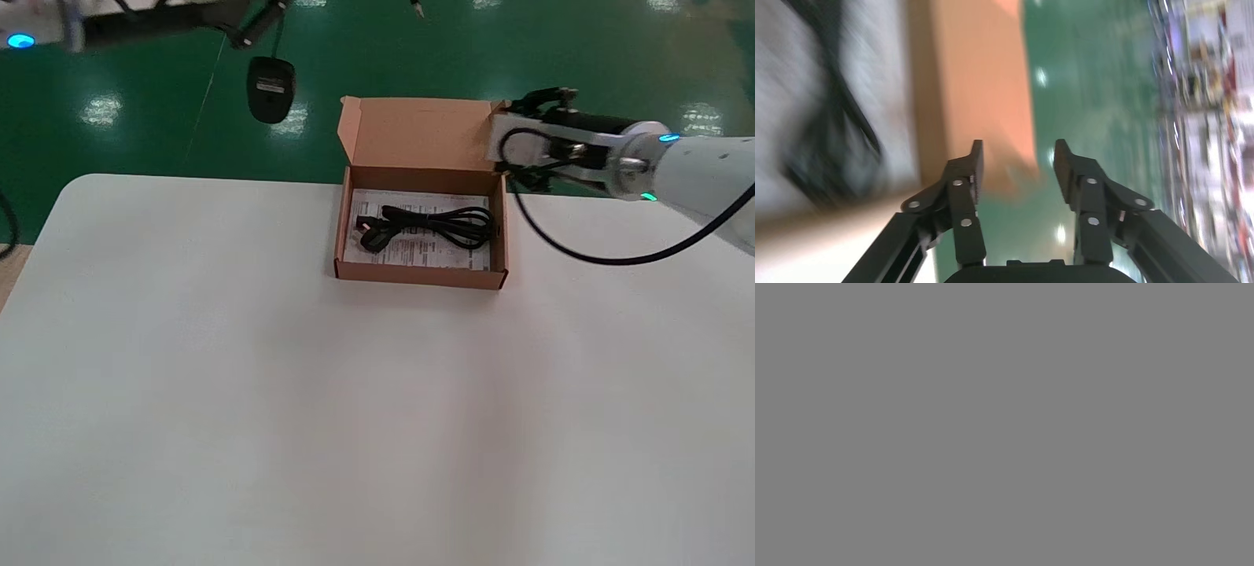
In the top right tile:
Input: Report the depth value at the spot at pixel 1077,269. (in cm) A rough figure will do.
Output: 7cm
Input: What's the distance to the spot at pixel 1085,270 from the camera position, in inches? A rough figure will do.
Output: 3in
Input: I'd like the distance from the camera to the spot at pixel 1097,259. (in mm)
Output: 76mm
